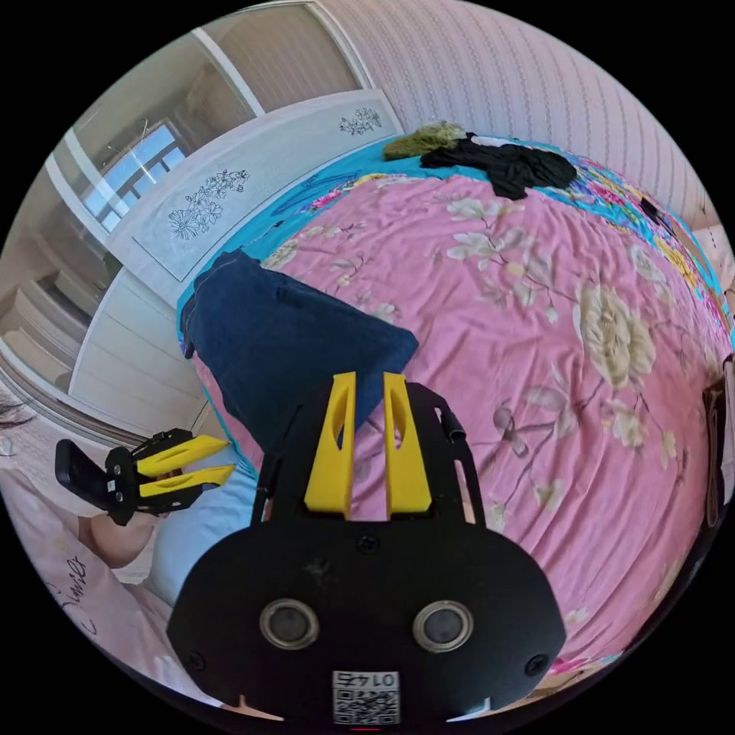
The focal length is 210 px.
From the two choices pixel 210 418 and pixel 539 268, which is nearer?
pixel 539 268

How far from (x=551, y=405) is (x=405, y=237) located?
38.2cm

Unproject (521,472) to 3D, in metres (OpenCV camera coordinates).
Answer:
(0.155, 0.099, 0.173)

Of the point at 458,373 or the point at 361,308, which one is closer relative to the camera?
the point at 458,373

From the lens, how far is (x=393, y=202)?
0.445 metres

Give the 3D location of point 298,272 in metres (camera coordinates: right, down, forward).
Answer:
(-0.160, -0.233, 0.440)

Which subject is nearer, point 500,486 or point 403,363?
point 500,486

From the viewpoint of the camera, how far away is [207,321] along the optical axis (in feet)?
1.283

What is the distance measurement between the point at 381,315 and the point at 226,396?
0.288 metres

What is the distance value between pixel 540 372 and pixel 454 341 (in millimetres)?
115

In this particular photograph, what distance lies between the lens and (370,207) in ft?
1.539

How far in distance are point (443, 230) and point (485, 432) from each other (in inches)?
14.87

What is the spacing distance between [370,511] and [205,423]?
157.0 cm

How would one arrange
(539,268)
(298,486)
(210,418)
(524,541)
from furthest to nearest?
(210,418), (539,268), (524,541), (298,486)

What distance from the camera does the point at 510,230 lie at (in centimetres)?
30.5

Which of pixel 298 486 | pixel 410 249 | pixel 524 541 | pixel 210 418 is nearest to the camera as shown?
pixel 298 486

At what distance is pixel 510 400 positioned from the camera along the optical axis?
0.207 metres

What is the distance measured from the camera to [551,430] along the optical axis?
0.581 feet

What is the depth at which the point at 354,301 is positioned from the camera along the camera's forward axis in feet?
1.081

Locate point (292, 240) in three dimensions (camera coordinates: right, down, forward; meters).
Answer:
(-0.232, -0.409, 0.553)

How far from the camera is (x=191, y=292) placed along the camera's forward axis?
695 mm

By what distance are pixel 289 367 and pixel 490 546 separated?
303 millimetres

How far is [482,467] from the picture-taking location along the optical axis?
0.190m
